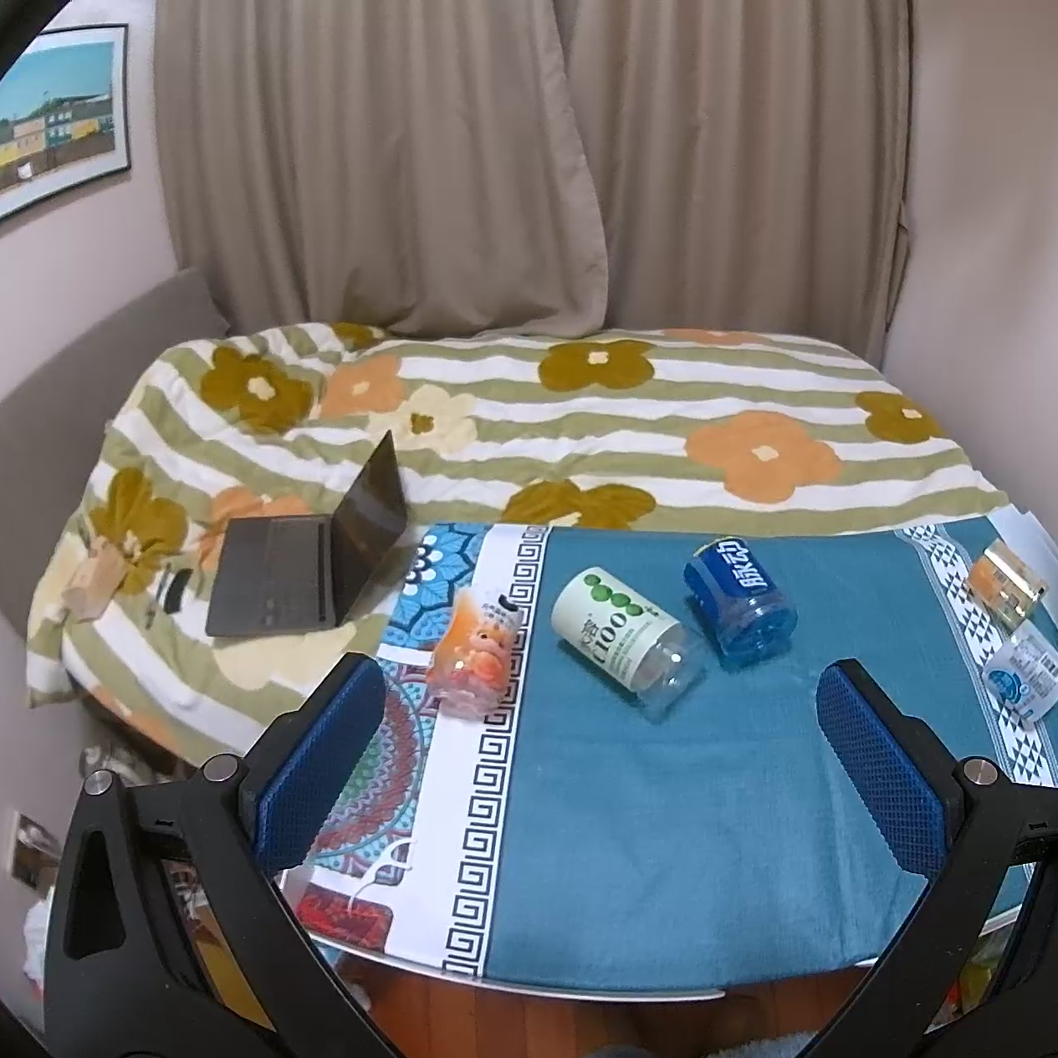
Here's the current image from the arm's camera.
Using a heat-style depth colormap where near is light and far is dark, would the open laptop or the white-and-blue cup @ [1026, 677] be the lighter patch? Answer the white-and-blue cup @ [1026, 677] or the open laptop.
the white-and-blue cup

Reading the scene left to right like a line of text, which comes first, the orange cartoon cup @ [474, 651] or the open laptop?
the open laptop

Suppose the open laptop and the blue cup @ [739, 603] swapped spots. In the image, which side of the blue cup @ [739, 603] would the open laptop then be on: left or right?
right

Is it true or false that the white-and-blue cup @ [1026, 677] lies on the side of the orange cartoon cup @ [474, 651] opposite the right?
false

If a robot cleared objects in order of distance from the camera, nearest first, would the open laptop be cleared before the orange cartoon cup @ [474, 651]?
no

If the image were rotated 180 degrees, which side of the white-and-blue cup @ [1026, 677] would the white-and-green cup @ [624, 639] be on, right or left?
right

